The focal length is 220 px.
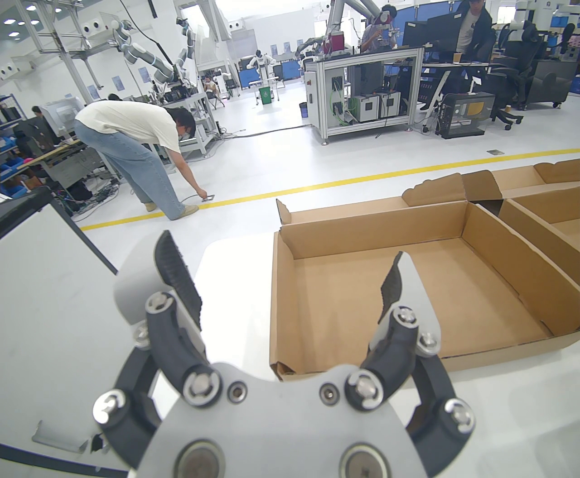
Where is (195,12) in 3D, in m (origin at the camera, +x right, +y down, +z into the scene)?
(-1.929, -5.102, 4.407)

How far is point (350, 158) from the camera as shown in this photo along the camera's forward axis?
8.111ft

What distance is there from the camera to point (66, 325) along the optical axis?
37.9 cm

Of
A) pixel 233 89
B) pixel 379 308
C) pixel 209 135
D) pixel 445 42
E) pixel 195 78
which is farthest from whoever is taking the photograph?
pixel 233 89

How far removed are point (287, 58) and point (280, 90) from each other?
1008 millimetres

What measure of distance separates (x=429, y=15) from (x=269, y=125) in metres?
2.801

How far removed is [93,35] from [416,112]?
4.846m

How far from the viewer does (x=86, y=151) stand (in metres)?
3.107

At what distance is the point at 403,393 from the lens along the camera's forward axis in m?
0.215

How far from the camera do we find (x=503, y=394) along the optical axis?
19.4 cm

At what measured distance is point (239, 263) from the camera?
42.1 centimetres

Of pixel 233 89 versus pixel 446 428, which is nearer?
pixel 446 428

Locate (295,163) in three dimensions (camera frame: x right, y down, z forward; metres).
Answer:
(0.152, -0.971, 2.648)

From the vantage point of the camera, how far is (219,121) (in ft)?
15.843

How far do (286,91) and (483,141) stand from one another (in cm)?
510.3

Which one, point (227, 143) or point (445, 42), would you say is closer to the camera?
point (445, 42)

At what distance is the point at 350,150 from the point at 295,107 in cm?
281.0

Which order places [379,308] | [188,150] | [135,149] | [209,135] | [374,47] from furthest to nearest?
[209,135], [188,150], [374,47], [135,149], [379,308]

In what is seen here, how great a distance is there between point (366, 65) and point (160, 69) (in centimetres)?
276.6

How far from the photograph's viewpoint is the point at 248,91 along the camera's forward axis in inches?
239.61

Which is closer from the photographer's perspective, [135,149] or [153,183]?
[135,149]

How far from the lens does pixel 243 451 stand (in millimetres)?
47

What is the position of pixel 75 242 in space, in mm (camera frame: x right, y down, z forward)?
(-432, 0, 429)
